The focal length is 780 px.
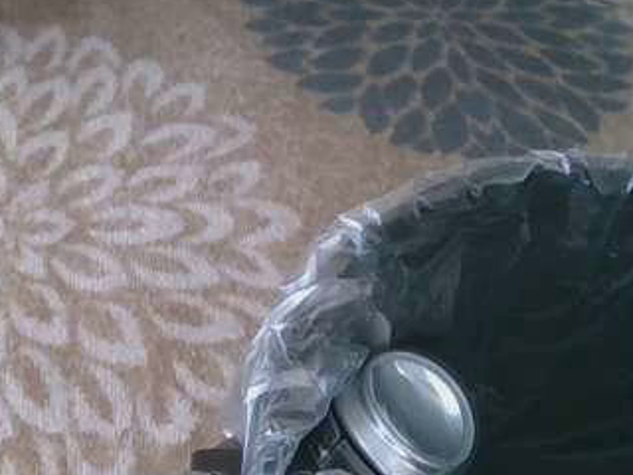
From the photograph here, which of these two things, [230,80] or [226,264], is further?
[230,80]

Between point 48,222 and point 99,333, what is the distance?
10.1 cm

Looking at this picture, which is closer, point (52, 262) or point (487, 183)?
point (487, 183)

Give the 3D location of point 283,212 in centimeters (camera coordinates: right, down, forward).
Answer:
(-2.6, -1.8, 59.5)

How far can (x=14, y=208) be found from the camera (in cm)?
54.7

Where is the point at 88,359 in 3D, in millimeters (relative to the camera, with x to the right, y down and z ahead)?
(-147, 78, 487)

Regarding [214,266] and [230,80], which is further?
[230,80]

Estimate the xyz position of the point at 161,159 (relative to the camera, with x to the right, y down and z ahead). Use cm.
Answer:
(-12.2, -6.1, 60.5)

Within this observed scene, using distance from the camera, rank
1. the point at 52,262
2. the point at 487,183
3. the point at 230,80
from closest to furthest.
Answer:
the point at 487,183, the point at 52,262, the point at 230,80

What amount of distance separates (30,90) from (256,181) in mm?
203

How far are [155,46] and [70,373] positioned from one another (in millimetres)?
327

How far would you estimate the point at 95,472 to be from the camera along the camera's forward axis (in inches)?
17.41

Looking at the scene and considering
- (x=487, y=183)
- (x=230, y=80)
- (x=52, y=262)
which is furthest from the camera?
(x=230, y=80)

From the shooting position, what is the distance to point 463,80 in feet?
2.404

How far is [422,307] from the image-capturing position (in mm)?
224

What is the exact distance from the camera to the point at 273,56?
0.705 m

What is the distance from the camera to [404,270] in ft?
0.714

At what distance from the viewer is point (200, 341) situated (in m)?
0.512

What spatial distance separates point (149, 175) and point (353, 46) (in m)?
0.247

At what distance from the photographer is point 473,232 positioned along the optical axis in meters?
0.225

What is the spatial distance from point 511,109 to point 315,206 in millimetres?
223

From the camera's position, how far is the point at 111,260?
21.15 inches

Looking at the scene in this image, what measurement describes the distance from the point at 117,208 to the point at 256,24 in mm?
254
